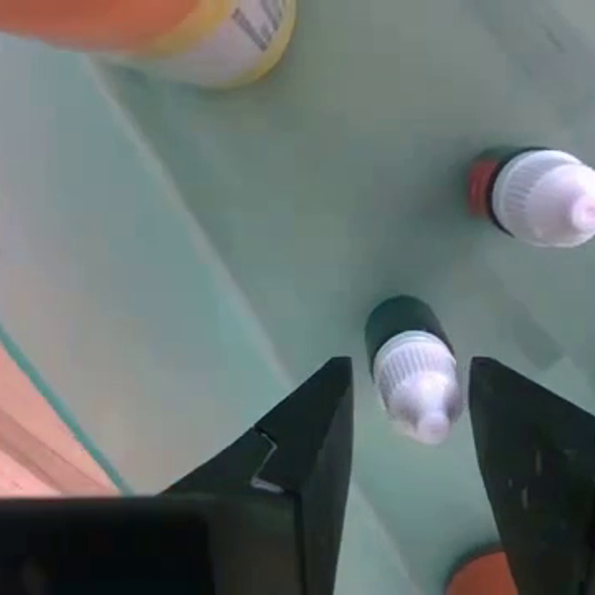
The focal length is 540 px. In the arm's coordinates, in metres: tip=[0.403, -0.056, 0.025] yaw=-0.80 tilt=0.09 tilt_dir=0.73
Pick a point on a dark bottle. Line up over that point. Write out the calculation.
Dark bottle: at (412, 367)
Going straight down, the gripper lands at: (424, 387)
Gap right in the picture ≈ -0.003 m
Gap up in the picture ≈ 0.007 m
Picture right, in the arm's axes = (cos(yaw), sin(yaw)) = (cos(-0.80), sin(-0.80)) = (0.697, -0.717)
Picture up, in the arm's axes = (-sin(yaw), cos(yaw)) = (0.717, 0.697)
Move = gap right · picture right + gap up · picture up = -0.003 · (0.697, -0.717) + 0.007 · (0.717, 0.697) = (0.003, 0.007) m
Goal = tip + move = (0.403, -0.056) + (0.003, 0.007) = (0.406, -0.049) m
Distance to move = √(0.003² + 0.007²) = 0.008 m
Already lined up (within 0.02 m)? 0.008 < 0.02, so yes
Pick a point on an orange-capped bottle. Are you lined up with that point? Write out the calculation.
Orange-capped bottle: at (176, 33)
Going straight down, the gripper lands at: (424, 387)
Gap right in the picture ≈ -0.035 m
Gap up in the picture ≈ 0.060 m
Picture right, in the arm's axes = (cos(yaw), sin(yaw)) = (cos(-0.80), sin(-0.80)) = (0.697, -0.717)
Picture up, in the arm's axes = (-sin(yaw), cos(yaw)) = (0.717, 0.697)
Move = gap right · picture right + gap up · picture up = -0.035 · (0.697, -0.717) + 0.060 · (0.717, 0.697) = (0.019, 0.067) m
Goal = tip + move = (0.403, -0.056) + (0.019, 0.067) = (0.422, 0.011) m
Distance to move = √(0.019² + 0.067²) = 0.070 m
Lined up (within 0.02 m)? 0.070 ≥ 0.02, so no
